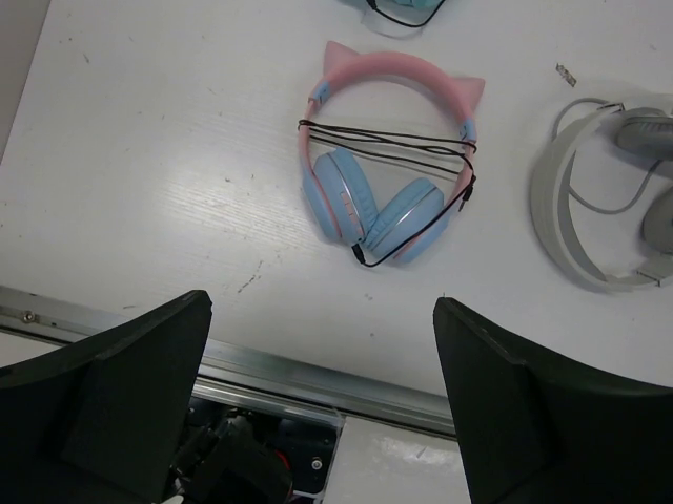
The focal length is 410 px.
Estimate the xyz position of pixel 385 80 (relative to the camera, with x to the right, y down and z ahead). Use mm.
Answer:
(52, -187, 438)

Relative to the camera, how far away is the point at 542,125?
460 millimetres

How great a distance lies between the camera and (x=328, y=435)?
0.426 meters

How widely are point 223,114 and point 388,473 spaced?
412 millimetres

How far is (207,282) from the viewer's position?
1.379 ft

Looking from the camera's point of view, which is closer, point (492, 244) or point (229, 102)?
point (229, 102)

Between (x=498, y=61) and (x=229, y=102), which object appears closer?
(x=229, y=102)

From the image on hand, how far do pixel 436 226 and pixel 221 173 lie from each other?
0.727 ft

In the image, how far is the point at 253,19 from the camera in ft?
1.399

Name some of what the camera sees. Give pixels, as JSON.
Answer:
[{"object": "dark cord", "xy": [384, 133]}]

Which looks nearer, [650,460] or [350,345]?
[650,460]

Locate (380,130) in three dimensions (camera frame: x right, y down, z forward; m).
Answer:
(0.046, -0.133, 0.438)

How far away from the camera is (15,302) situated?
0.407m

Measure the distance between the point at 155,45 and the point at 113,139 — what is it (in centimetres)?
10.5

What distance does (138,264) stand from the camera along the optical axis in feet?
1.355

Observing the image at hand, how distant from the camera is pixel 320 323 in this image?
43.2 cm

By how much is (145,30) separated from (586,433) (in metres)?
0.494

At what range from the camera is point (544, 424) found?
6.9 centimetres
